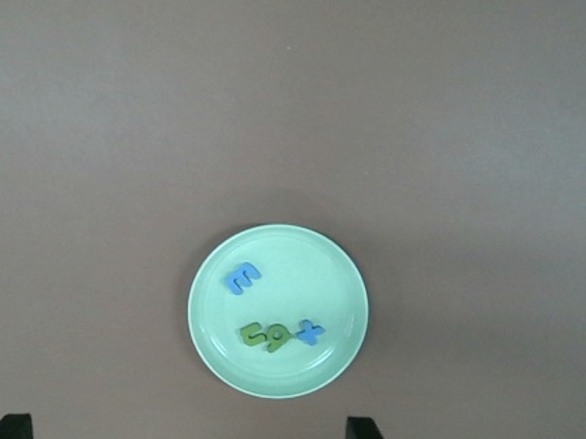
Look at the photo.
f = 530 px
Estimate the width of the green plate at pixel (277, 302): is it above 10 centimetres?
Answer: yes
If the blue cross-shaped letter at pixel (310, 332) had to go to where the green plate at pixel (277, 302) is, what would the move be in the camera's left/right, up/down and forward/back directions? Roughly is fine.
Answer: left by 4 centimetres, up by 3 centimetres and forward by 0 centimetres
